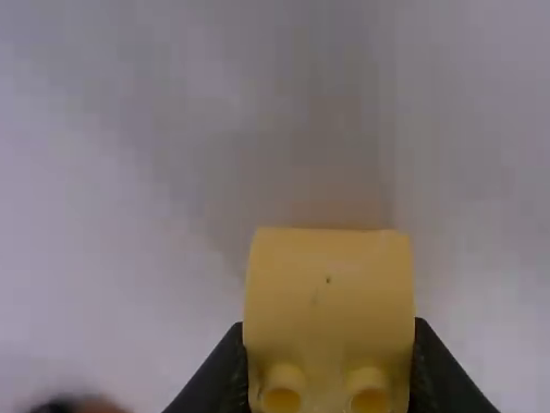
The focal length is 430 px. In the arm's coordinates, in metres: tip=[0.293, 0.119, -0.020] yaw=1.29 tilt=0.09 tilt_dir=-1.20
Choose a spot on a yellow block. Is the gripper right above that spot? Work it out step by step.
Yellow block: pixel (329, 298)
Where the gripper would land: (331, 344)
Offset right in the picture ≈ 0.000 m
Offset up in the picture ≈ 0.020 m
Picture right, in the arm's axes = (cos(yaw), sin(yaw)) = (cos(1.29), sin(1.29)) = (0.277, 0.961)
Picture up, in the arm's axes = (-sin(yaw), cos(yaw)) = (-0.961, 0.277)
Move = offset right * picture right + offset up * picture up = 0.000 * (0.277, 0.961) + 0.020 * (-0.961, 0.277) = (-0.019, 0.006) m
Goal = tip + move = (0.293, 0.119) + (-0.019, 0.006) = (0.274, 0.125) m
Distance to move = sqrt((-0.019)^2 + 0.006^2) = 0.01992 m
Lined up (within 0.02 m)? 0.01992 < 0.02, so yes
